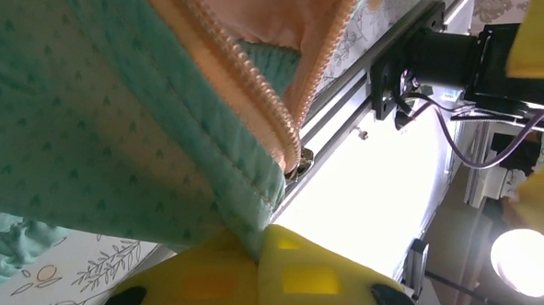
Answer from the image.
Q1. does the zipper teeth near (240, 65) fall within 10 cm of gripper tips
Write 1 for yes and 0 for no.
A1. 1

